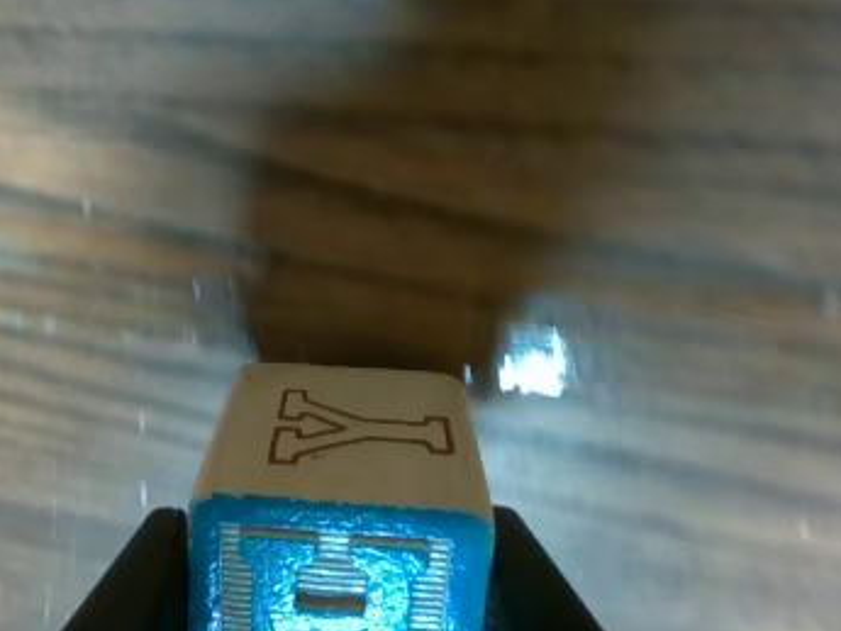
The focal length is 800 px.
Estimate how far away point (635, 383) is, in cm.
10.3
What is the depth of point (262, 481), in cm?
7.8
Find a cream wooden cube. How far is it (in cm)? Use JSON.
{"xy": [340, 507], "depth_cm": 7.6}
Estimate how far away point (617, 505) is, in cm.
11.3
